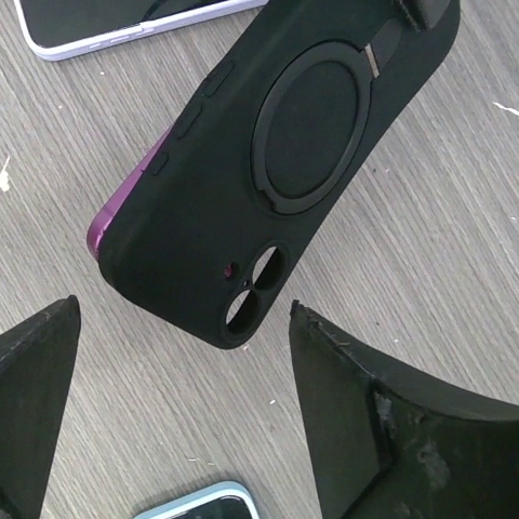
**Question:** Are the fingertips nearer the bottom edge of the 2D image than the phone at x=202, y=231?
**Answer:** yes

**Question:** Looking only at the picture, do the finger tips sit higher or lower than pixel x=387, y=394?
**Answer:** higher

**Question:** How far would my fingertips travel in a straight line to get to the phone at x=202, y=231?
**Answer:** approximately 3.2 cm

